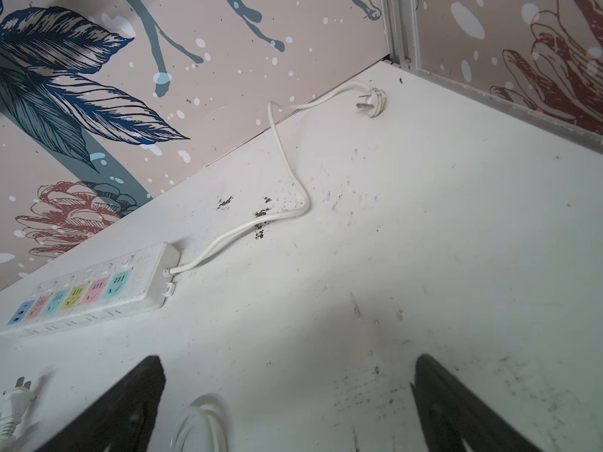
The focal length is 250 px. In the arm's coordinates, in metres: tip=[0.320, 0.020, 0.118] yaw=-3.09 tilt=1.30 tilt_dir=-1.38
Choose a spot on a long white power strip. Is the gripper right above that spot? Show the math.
Long white power strip: at (92, 298)
Where the gripper would land: (357, 421)
Offset right in the image ≈ -0.308 m
Offset up in the image ≈ 0.140 m
Image right, in the arm's axes = (cos(yaw), sin(yaw)) = (cos(-3.09), sin(-3.09)) = (-0.999, -0.052)
Image up, in the arm's axes = (-sin(yaw), cos(yaw)) = (0.052, -0.999)
Move = offset right · image right + offset up · image up = -0.308 · (-0.999, -0.052) + 0.140 · (0.052, -0.999) = (0.315, -0.124) m
Target = tip + move = (0.320, 0.020) + (0.315, -0.124) = (0.635, -0.104) m
Length of the move = √(0.315² + (-0.124)²) = 0.339 m
Lined up (within 0.02 m)? 0.339 ≥ 0.02, so no
